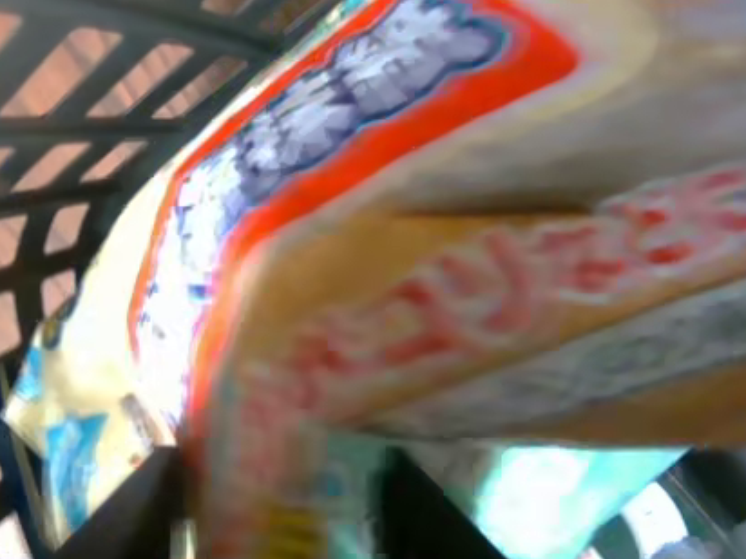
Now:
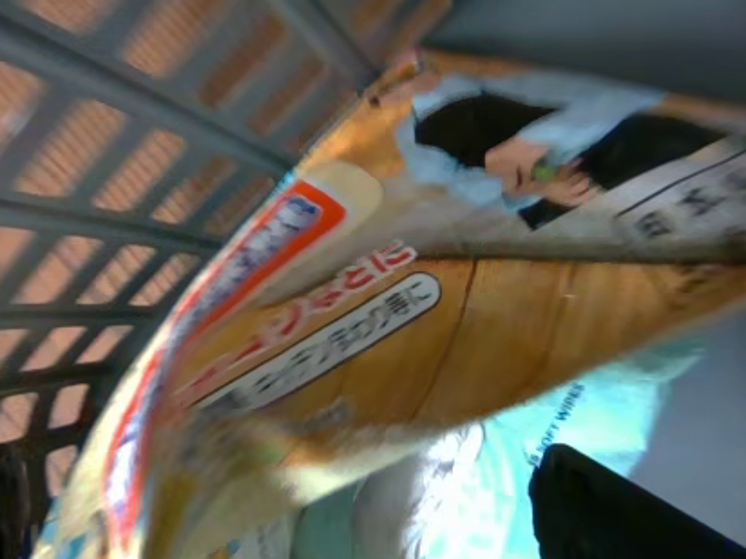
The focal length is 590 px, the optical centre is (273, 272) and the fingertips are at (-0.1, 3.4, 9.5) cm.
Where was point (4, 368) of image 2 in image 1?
out of view
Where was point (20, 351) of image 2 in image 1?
[9, 172]
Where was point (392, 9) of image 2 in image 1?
out of view
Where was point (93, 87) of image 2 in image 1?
out of view
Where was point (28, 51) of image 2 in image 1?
out of view
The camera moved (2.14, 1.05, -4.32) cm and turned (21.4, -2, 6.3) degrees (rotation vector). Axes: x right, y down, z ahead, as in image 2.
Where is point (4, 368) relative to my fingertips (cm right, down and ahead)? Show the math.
In image 1: out of view, so can't triangulate
Estimated depth ~ 18.0 cm
Right of the camera = (x - centre x) * depth / focal length = (4 - 273) * 18.0 / 590 = -8.2 cm
Down from the camera = (y - centre y) * depth / focal length = (368 - 272) * 18.0 / 590 = 2.9 cm
From the fingertips = (right, down, depth) - fingertips = (-8.2, 2.9, 18.0) - (-0.1, 3.4, 9.5) = (-8.1, -0.5, 8.5) cm
Would closing now pinch that exact spot? no
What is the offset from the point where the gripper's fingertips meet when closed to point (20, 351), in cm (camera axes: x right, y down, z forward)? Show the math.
In image 1: (9, 172)
Lens distortion: small
With the camera's turn undone = (9, 172) rotated by (-21.4, 2, -6.3) degrees = (32, 423)
Parallax in y = 423 - 351 = 72 px
Pixels from centre = 423 - 272 = 151 px
Depth = (focal length * move down - pixels from centre * move ahead) / parallax = (590 * 1.05 - 151 * (-4.32)) / 72 = (619.5 - (-652.32)) / 72 = 1271.82 / 72 = 17.7 cm
Right of the camera = (x - centre x) * depth / focal length = (20 - 273) * 17.7 / 590 = -7.6 cm
Down from the camera = (y - centre y) * depth / focal length = (351 - 272) * 17.7 / 590 = 2.4 cm
From the fingertips = (right, down, depth) - fingertips = (-7.6, 2.4, 17.7) - (-0.1, 3.4, 9.5) = (-7.5, -1.0, 8.2) cm
Would closing now pinch that exact spot? no
